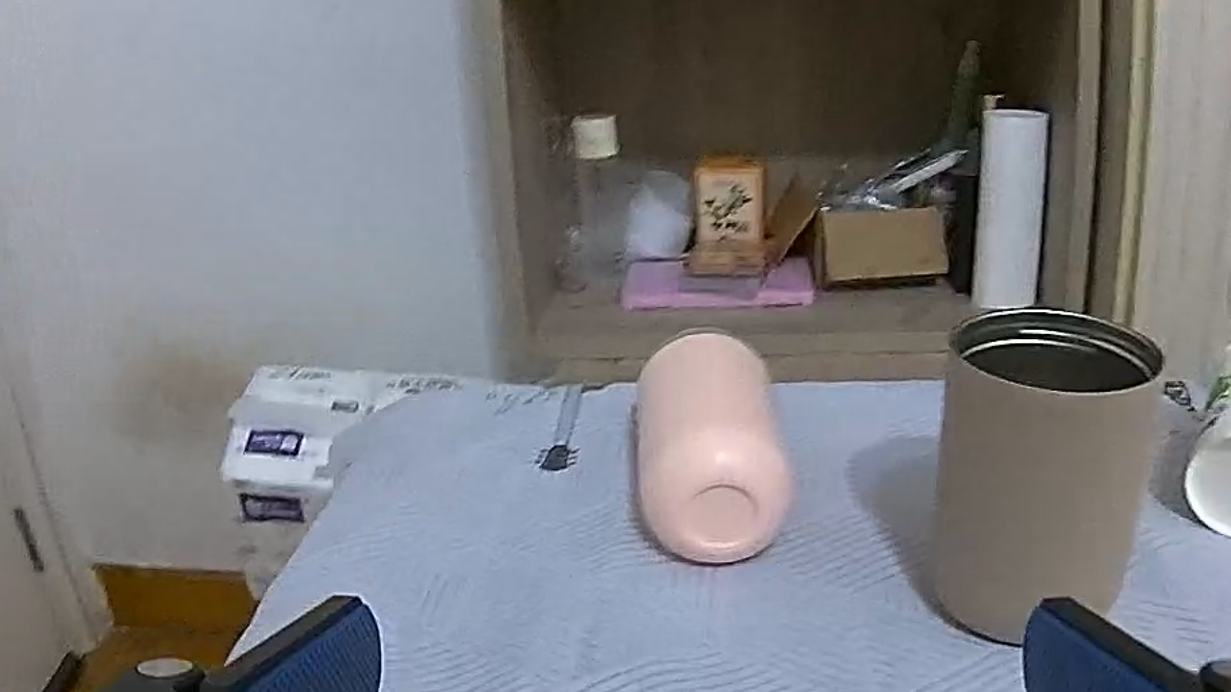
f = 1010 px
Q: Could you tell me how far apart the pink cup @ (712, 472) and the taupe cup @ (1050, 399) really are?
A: A string stretched from the pink cup @ (712, 472) to the taupe cup @ (1050, 399) would measure 133 mm.
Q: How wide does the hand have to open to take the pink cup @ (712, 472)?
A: The pink cup @ (712, 472) is roughly 57 mm across.
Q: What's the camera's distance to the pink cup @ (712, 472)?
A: In camera coordinates, the pink cup @ (712, 472) has a depth of 376 mm.
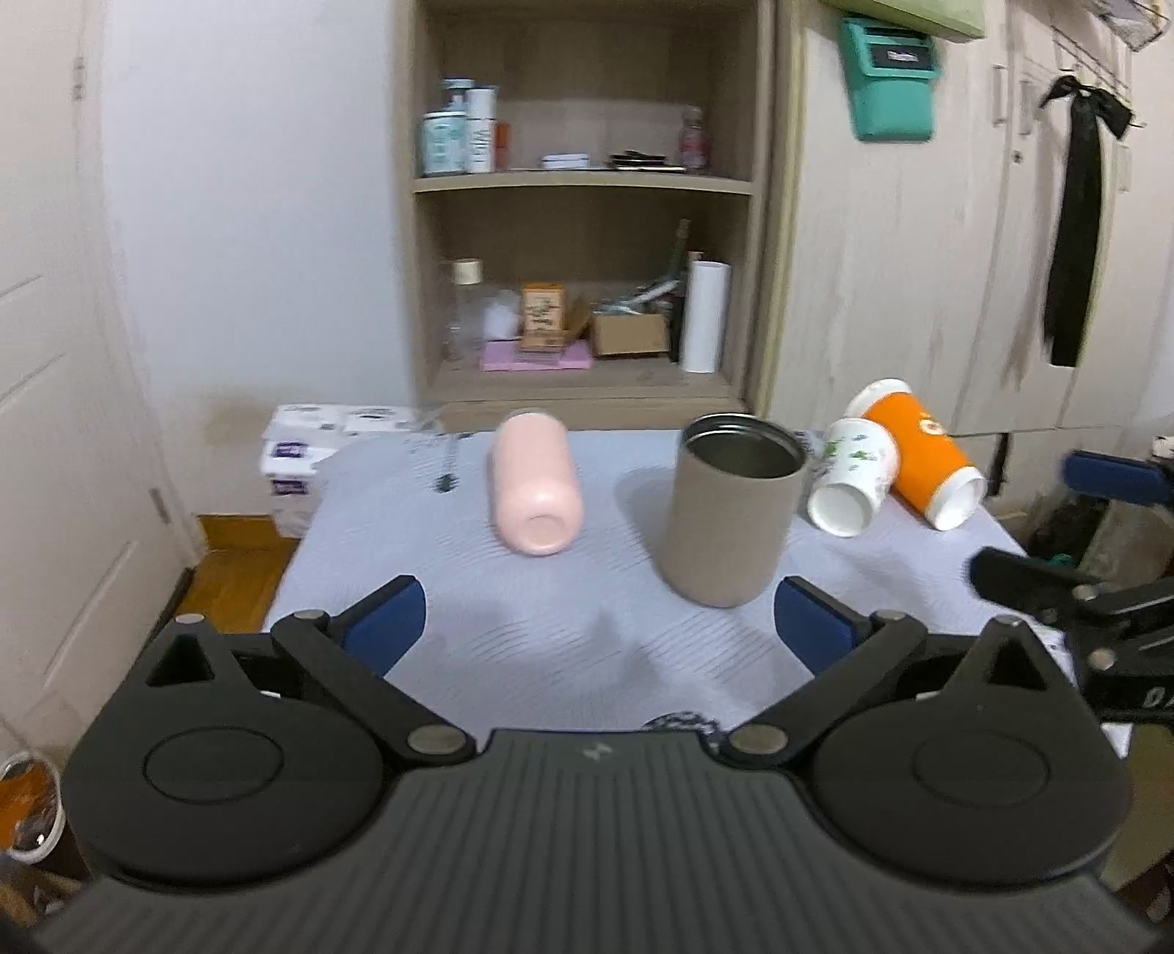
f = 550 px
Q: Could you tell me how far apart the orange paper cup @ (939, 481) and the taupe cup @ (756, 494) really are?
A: A string stretched from the orange paper cup @ (939, 481) to the taupe cup @ (756, 494) would measure 228 mm.
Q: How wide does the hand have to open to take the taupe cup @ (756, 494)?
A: The taupe cup @ (756, 494) is roughly 70 mm across.
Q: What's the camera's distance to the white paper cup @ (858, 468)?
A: In camera coordinates, the white paper cup @ (858, 468) has a depth of 381 mm.
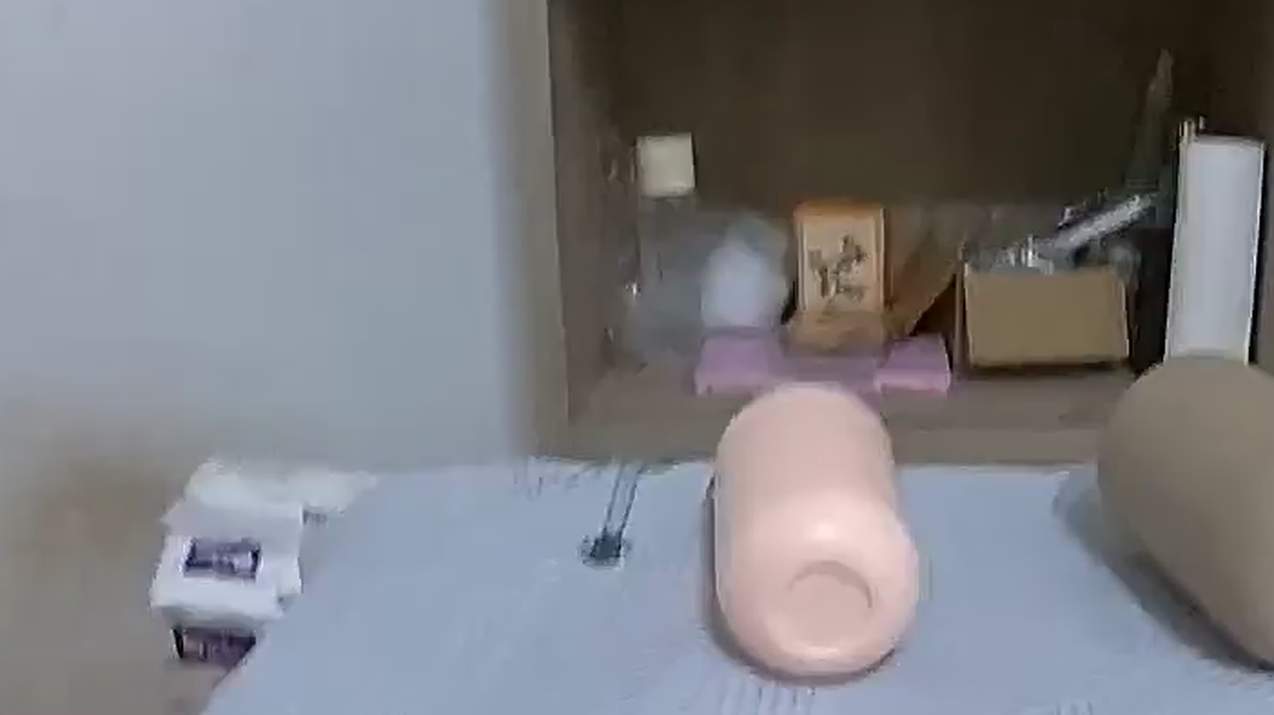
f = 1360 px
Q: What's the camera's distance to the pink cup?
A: In camera coordinates, the pink cup has a depth of 381 mm.
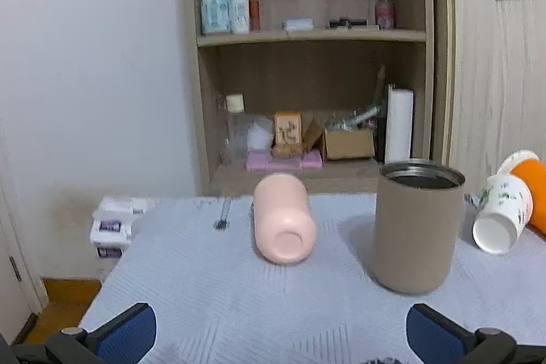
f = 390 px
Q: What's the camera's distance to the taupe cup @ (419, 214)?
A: In camera coordinates, the taupe cup @ (419, 214) has a depth of 294 mm.
